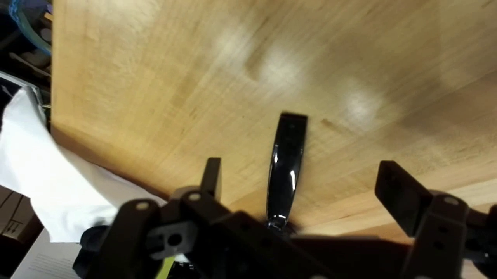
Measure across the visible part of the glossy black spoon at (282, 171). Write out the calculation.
Real size ~ 2.1 cm
Opposite edges: (270, 169), (299, 174)
Size in pixels = sqrt((299 - 270)**2 + (174 - 169)**2) = 29 px
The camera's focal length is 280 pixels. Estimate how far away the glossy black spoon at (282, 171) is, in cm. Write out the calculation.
Distance from the camera = focal length * real size / size in pixels = 280 * 2.1 / 29 = 20.3 cm
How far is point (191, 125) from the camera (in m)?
0.20
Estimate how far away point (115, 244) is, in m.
0.09
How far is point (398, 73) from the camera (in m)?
0.13
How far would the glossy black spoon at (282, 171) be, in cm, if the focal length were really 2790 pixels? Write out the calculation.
Distance from the camera = focal length * real size / size in pixels = 2790 * 2.1 / 29 = 202.0 cm
